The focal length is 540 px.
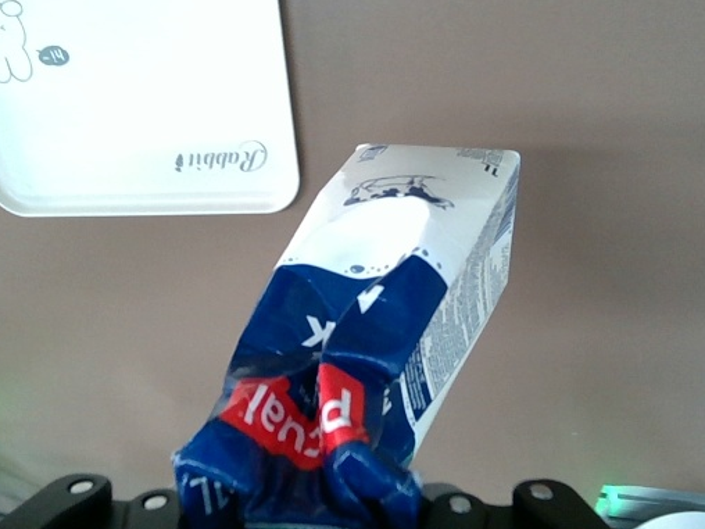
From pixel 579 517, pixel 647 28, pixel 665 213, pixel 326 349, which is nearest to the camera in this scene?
pixel 579 517

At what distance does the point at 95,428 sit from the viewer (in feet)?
2.209

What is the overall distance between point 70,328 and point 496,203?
1.743ft

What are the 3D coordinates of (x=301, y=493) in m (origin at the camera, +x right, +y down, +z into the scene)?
(-0.009, 0.043, 0.101)

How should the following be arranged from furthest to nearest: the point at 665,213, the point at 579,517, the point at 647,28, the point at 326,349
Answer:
the point at 665,213 > the point at 647,28 > the point at 326,349 > the point at 579,517

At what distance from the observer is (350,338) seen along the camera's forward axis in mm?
134

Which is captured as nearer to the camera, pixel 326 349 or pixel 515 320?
pixel 326 349

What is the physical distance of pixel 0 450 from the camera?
2.363 feet

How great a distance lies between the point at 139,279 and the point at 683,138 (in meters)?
0.512

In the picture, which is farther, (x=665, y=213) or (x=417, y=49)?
(x=665, y=213)

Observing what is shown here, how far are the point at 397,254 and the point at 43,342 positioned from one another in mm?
585

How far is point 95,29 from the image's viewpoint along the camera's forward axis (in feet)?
1.441

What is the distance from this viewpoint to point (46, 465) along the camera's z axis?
72.1 cm

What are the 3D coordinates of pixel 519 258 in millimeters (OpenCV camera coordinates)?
(151, -5, 482)

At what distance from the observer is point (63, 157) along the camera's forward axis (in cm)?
50.0

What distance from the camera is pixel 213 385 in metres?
0.609

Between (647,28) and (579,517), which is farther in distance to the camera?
(647,28)

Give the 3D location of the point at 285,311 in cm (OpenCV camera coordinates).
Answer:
(-1.8, 1.3, 14.6)

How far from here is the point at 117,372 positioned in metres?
0.622

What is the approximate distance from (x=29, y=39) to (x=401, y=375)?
1.567ft

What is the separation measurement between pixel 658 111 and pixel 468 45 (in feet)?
0.513

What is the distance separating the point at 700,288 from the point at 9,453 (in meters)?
0.842

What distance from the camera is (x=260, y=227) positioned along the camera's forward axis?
504mm
